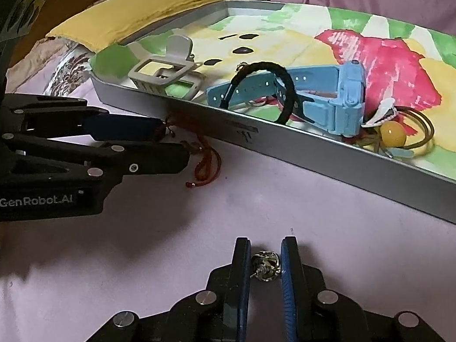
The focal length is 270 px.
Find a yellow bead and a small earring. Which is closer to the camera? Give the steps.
Yellow bead: pixel (392, 136), depth ≈ 14.1 cm
Small earring: pixel (267, 266), depth ≈ 11.8 cm
Comparison: 11.8 < 14.1
Closer to the camera: small earring
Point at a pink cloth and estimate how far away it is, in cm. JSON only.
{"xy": [390, 258], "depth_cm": 12.0}
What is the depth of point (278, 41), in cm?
28.3
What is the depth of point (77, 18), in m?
0.495
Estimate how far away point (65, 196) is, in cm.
8.2
